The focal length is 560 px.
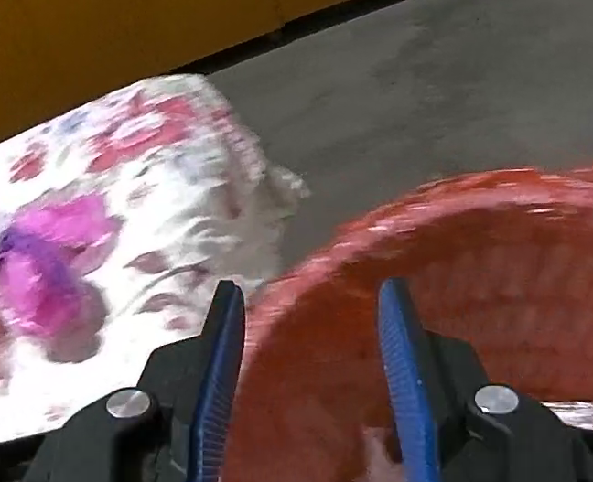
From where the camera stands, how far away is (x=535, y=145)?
3.505 ft

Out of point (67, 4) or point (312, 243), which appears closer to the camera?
point (312, 243)

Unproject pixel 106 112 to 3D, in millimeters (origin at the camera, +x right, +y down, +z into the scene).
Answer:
(-193, -125, 537)

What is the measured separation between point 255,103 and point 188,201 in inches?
47.81

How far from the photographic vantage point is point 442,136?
1.187 metres

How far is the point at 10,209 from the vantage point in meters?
0.470

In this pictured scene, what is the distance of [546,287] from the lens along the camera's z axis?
31.4 cm

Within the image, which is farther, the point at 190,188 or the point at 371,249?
the point at 190,188

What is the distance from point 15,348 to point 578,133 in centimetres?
108.0

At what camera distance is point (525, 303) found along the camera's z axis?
12.87 inches

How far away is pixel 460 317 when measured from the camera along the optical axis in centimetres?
33.6

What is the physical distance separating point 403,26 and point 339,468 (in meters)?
1.551

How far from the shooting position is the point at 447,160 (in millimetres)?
1126

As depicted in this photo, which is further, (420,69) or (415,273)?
(420,69)

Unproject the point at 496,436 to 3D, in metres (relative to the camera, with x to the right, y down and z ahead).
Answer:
(0.028, 0.029, 0.074)

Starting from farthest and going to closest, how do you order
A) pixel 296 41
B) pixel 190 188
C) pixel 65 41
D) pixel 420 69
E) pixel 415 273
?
pixel 296 41 → pixel 65 41 → pixel 420 69 → pixel 190 188 → pixel 415 273

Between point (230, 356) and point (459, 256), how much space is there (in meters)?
0.236

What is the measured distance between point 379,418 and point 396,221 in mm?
128

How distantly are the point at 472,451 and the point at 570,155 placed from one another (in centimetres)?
108.1

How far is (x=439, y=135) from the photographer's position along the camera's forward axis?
1.196m

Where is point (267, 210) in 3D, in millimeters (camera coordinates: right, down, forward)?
(-27, -28, 536)

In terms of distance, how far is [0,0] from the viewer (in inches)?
58.25

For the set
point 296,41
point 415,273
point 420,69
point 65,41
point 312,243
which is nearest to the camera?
point 415,273
